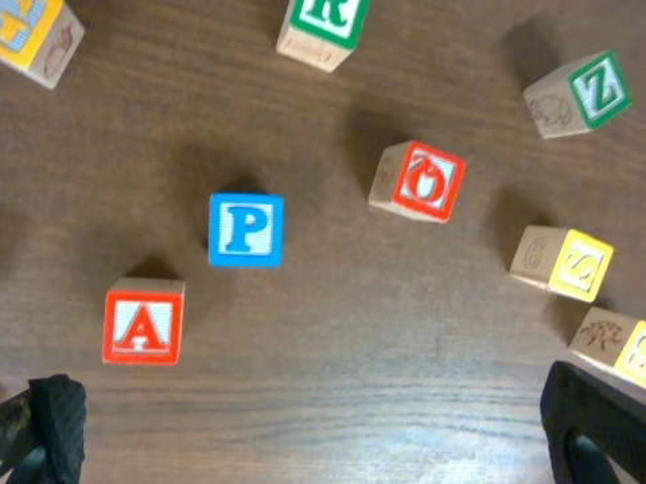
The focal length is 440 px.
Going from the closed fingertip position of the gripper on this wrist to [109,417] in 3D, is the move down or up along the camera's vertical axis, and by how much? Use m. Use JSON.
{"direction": "down", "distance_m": 0.051}

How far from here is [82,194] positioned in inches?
7.61

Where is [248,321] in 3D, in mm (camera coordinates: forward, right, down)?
(219, -38, 40)

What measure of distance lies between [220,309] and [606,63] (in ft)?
0.742

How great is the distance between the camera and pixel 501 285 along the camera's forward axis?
0.837 ft

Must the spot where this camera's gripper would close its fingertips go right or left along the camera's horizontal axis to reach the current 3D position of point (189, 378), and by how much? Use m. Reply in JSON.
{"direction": "left", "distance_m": 0.061}

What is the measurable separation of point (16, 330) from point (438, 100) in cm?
23.5

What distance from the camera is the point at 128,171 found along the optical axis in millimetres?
198

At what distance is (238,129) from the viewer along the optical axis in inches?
8.22

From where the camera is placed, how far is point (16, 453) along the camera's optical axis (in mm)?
67

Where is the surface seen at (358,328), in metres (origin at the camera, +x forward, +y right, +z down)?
(0.235, 0.019, 0.046)

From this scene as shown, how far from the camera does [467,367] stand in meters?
0.255

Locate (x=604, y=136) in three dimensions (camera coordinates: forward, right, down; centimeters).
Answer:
(26.4, 16.6, -6.2)

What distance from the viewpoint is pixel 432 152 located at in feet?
0.663

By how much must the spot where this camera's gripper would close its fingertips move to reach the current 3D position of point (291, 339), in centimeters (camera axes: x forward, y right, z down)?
(13.0, -1.0, 1.6)

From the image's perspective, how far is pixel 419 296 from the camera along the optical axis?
24.2 cm

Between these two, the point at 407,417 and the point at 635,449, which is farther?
the point at 407,417

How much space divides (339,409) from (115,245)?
143 millimetres

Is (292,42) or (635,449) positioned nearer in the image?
(635,449)

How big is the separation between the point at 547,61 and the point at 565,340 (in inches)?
6.46

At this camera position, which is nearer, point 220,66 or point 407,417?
point 220,66

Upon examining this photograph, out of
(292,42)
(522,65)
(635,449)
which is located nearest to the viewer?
(635,449)

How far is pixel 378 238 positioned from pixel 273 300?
64mm

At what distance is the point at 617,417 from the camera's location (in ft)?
0.234

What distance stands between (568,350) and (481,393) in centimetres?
6.3

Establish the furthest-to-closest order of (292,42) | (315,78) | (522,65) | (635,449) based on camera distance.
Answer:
1. (522,65)
2. (315,78)
3. (292,42)
4. (635,449)

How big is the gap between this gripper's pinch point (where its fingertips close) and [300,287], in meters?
0.130
